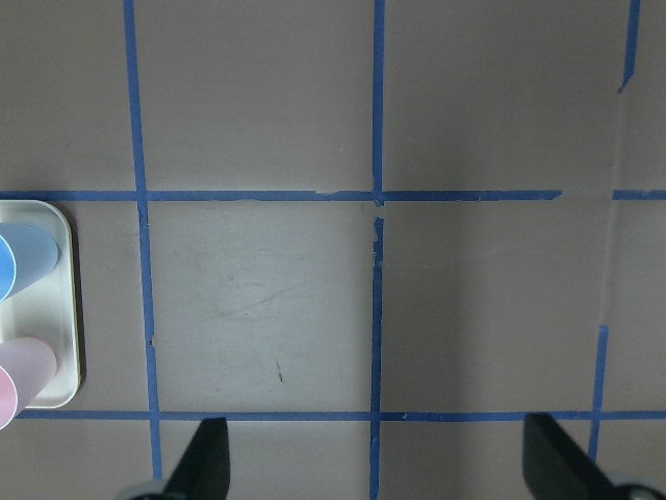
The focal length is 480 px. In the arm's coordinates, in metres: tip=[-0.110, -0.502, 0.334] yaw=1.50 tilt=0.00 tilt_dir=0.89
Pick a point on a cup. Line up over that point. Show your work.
Cup: at (26, 356)
Spot straight below the gripper: (349, 269)
Error right in the picture ≈ -0.317 m
Error up in the picture ≈ -0.073 m
Picture right, in the arm's axes = (cos(yaw), sin(yaw)) = (cos(1.50), sin(1.50)) = (0.071, 0.997)
Picture up, in the arm's axes = (-sin(yaw), cos(yaw)) = (-0.997, 0.071)
Move = error right × picture right + error up × picture up = -0.317 × (0.071, 0.997) + (-0.073) × (-0.997, 0.071) = (0.050, -0.321) m
Target = tip + move = (-0.110, -0.502) + (0.050, -0.321) = (-0.060, -0.823) m
Distance to move = √(0.050² + (-0.321)²) = 0.325 m
Lined up before moving (within 0.02 m)? 0.325 ≥ 0.02, so no
